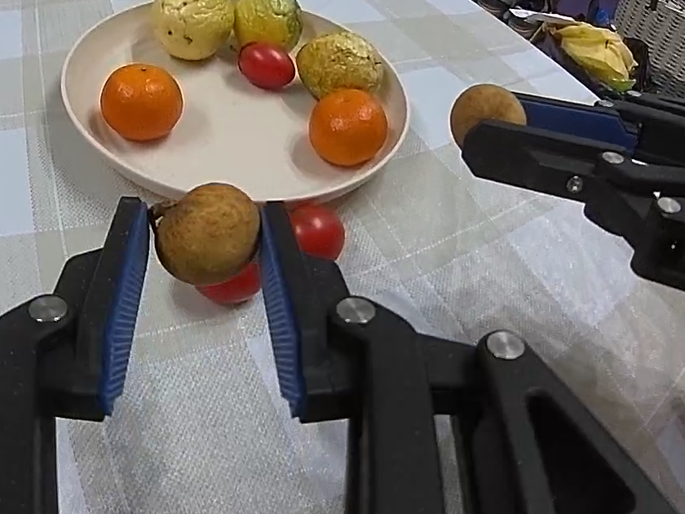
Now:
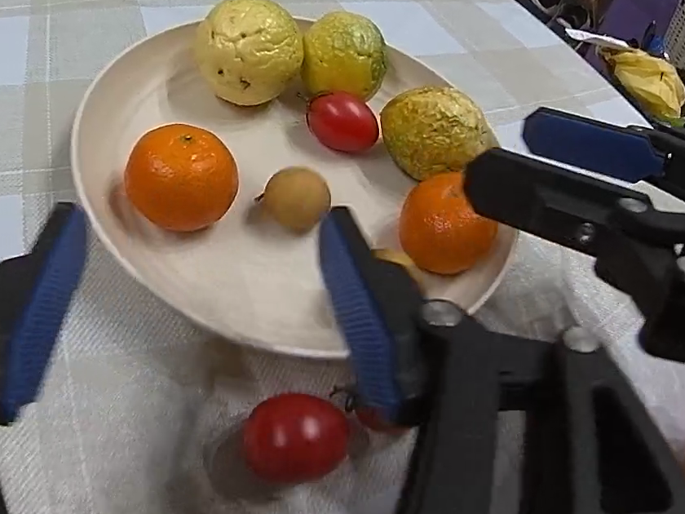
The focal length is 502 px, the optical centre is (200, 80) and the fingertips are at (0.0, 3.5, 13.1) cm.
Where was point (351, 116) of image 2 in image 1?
[272, 59]
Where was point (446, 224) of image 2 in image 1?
[342, 121]
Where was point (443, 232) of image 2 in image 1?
[339, 128]
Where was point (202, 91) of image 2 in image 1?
[159, 53]
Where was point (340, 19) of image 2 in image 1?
out of view
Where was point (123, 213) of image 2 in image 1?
[100, 131]
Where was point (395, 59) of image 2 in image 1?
[312, 20]
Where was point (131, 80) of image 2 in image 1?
[103, 44]
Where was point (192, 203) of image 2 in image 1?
[148, 112]
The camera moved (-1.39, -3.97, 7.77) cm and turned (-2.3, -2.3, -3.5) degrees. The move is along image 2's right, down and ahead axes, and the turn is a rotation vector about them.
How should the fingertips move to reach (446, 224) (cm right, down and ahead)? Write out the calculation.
In image 1: (342, 121)
Lens distortion: too large to triangulate
Depth ≈ 16.9 cm
Right of the camera ≈ 9.4 cm
Down from the camera ≈ 5.5 cm
Offset = (right, down, depth) − fingertips = (9.4, 5.5, 16.9) − (0.0, 3.5, 13.1) = (9.4, 2.0, 3.8) cm
Between the fingers? no
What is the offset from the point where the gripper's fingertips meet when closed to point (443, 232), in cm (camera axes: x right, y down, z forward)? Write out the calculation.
In image 1: (339, 128)
Lens distortion: too large to triangulate
Depth ≈ 16.9 cm
Right of the camera ≈ 9.3 cm
Down from the camera ≈ 5.8 cm
Offset = (right, down, depth) − fingertips = (9.3, 5.8, 16.9) − (0.0, 3.5, 13.1) = (9.3, 2.3, 3.8) cm
Between the fingers? no
